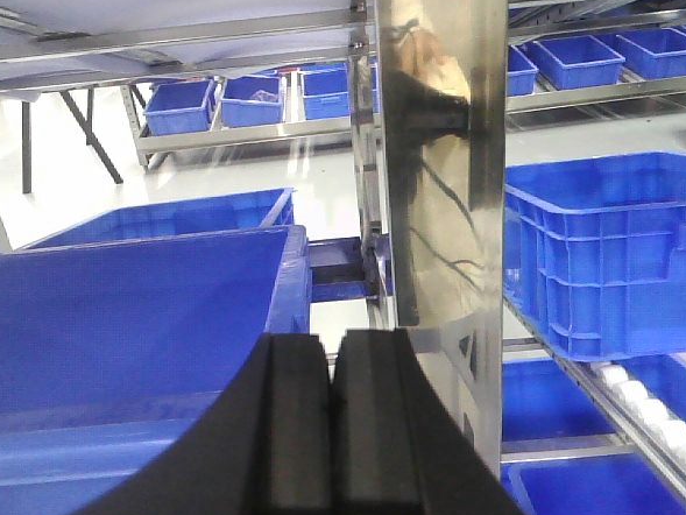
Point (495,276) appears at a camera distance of 0.192 m.
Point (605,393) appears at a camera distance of 0.573 m.
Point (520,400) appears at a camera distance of 1.078 m.
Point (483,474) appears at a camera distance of 0.080 m.
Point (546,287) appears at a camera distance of 0.615 m.
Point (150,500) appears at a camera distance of 0.069 m.
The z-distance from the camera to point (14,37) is 0.374 m.
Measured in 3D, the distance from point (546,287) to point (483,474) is 0.570 m.
